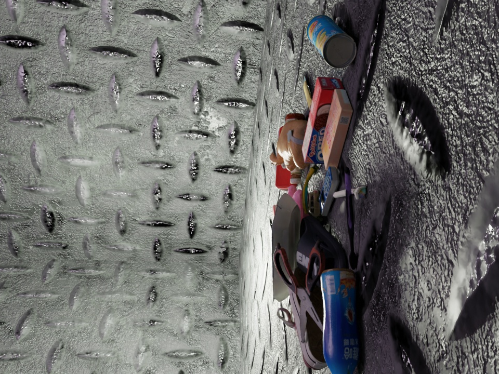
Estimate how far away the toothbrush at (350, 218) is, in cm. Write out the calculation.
Opposite edges: (347, 167), (353, 269)
Physical size parallel to the image plane: about 18.6 cm
Apparent size = sqrt((353 - 347)^2 + (269 - 167)^2) = 102 px
Focal length: about 480 px
Depth = focal length * physical size / apparent size = 480 * 18.6 / 102 = 87.5 cm
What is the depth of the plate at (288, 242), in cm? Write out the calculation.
Opposite edges: (287, 194), (279, 301)
Physical size parallel to the image plane: about 25.5 cm
Apparent size = sqrt((287 - 279)^2 + (301 - 194)^2) = 107 px
Depth = focal length * physical size / apparent size = 480 * 25.5 / 107 = 114.4 cm
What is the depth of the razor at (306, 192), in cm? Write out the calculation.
Opposite edges: (315, 164), (304, 213)
Physical size parallel to the image plane: about 12.6 cm
Apparent size = sqrt((315 - 304)^2 + (213 - 164)^2) = 50 px
Depth = focal length * physical size / apparent size = 480 * 12.6 / 50 = 121.0 cm
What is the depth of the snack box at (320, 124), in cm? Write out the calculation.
Opposite edges: (331, 77), (308, 162)
Physical size parallel to the image plane: about 20.4 cm
Apparent size = sqrt((331 - 308)^2 + (162 - 77)^2) = 88 px
Depth = focal length * physical size / apparent size = 480 * 20.4 / 88 = 111.3 cm
